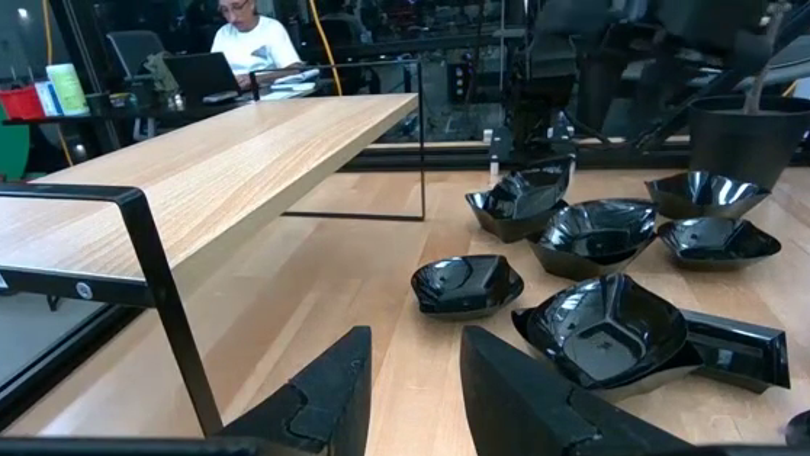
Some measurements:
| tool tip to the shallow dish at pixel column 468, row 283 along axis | 26 centimeters. |
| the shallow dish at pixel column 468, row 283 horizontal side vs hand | Right. |
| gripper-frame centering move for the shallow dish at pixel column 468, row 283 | Right by 6 centimeters / down by 9 centimeters. |
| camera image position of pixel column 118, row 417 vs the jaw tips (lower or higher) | Lower. |
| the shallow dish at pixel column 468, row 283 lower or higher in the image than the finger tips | Higher. |
